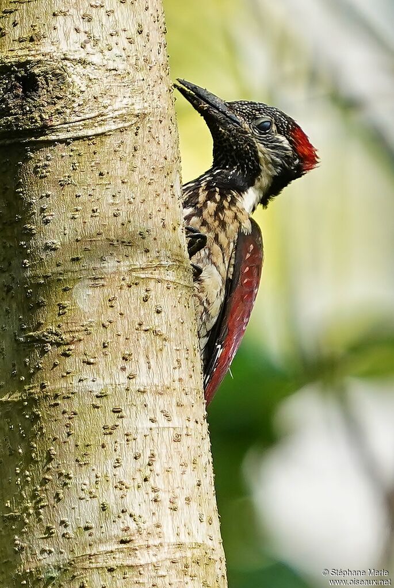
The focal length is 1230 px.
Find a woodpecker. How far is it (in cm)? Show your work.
Position in the image: (229, 211)
Opposite edges: (208, 402), (251, 103)
Size in pixels = √((251 - 208)² + (402 - 103)²) = 302 px
True size ≈ 14.4 cm
Distance from the camera = focal length · true size / size in pixels = 1230 · 14.4 / 302 = 58.6 cm
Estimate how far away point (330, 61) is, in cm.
55.6
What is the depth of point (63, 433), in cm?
34.5
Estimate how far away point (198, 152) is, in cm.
64.7
